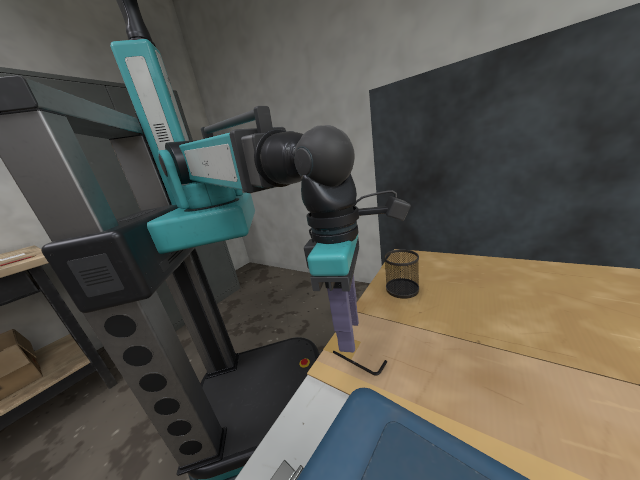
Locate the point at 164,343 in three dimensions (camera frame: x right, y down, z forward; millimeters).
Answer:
(-412, 274, 594)

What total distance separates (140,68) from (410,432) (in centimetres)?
101.1

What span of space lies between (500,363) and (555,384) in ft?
0.204

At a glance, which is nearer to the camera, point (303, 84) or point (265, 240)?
point (303, 84)

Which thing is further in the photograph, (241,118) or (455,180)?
(455,180)

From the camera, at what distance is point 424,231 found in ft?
5.310

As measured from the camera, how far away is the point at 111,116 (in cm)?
58.9

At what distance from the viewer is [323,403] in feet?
1.158

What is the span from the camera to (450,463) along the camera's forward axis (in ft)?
0.431

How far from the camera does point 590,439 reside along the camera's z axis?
26.2 centimetres

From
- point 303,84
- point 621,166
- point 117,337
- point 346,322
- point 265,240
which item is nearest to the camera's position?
point 346,322

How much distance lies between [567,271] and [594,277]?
0.142 feet

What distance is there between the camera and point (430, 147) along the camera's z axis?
1.408 m

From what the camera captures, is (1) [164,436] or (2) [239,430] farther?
(2) [239,430]

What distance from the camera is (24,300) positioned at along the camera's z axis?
1.476 metres

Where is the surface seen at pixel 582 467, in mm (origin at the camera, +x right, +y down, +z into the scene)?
(284, 246, 243)

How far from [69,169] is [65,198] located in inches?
2.35

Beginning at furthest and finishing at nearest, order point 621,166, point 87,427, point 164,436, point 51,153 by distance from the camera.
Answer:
point 87,427 > point 621,166 > point 164,436 > point 51,153

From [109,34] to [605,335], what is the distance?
10.034 feet

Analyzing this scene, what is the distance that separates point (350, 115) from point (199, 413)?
1.785 m

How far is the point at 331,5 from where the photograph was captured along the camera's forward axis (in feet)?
4.637

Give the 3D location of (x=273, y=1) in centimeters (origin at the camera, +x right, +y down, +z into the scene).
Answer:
(-33.0, -169.3, 159.1)

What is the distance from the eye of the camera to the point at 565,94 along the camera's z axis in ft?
3.429
